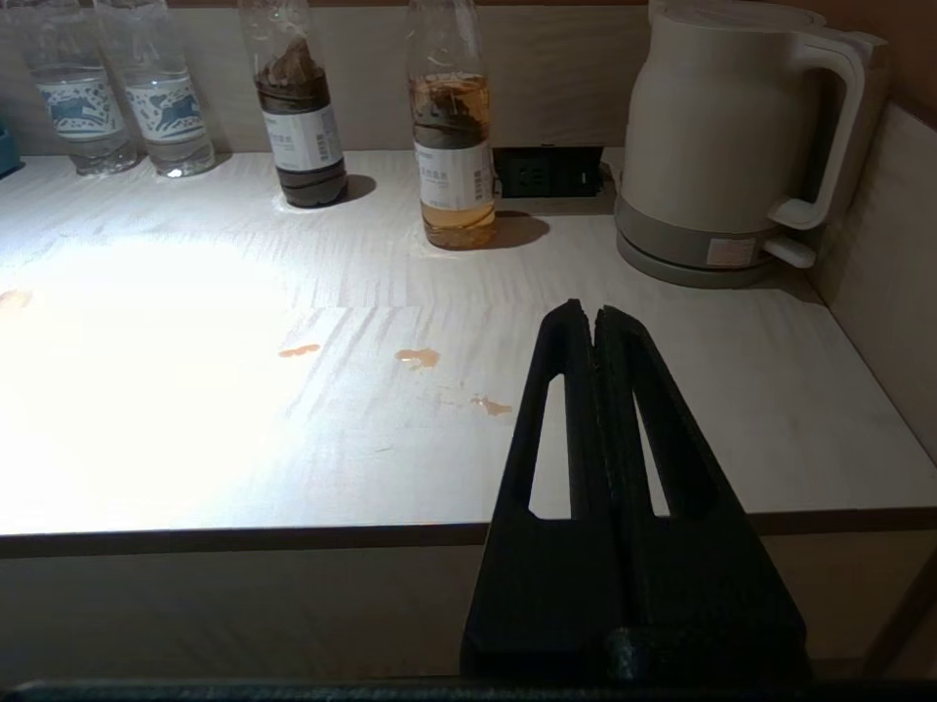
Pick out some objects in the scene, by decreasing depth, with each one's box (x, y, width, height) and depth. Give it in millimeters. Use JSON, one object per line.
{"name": "black power socket", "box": [493, 146, 110, 52], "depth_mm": 613}
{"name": "clear plastic water bottle", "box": [3, 0, 134, 175], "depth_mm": 599}
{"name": "clear plastic water bottle", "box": [94, 0, 121, 177], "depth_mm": 587}
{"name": "bottle with dark contents", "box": [239, 0, 108, 208], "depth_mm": 537}
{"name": "bottle with amber liquid", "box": [407, 0, 88, 249], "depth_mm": 462}
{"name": "beige electric kettle", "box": [615, 0, 273, 288], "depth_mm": 416}

